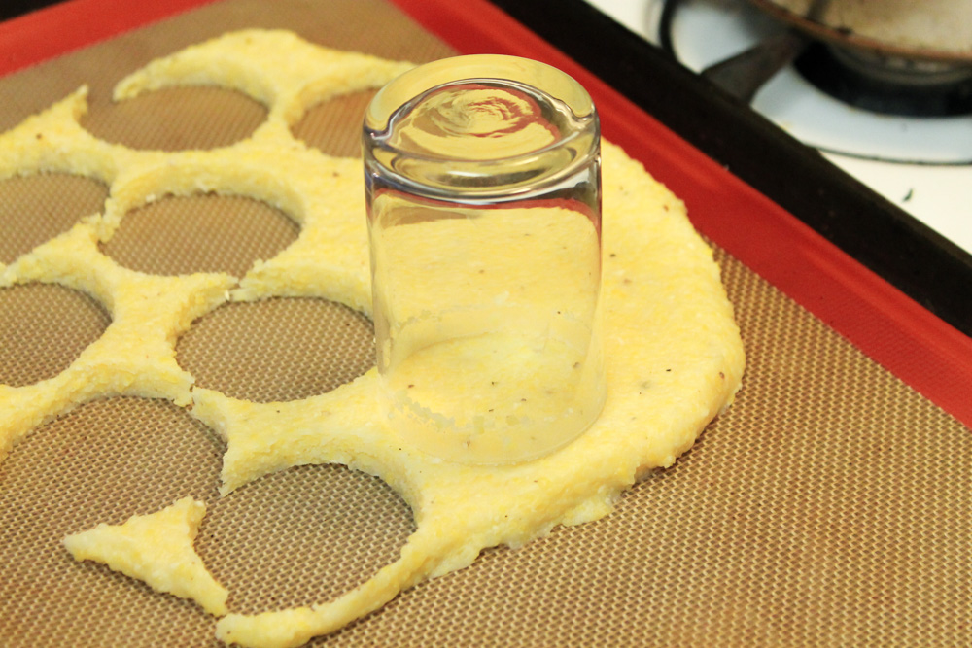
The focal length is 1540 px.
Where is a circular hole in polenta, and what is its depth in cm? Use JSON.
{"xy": [304, 536], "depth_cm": 41.5}
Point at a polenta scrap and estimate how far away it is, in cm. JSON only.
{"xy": [156, 552], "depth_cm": 40.4}
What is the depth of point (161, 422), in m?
0.446
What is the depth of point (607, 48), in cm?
53.7
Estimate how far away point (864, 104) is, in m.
0.532
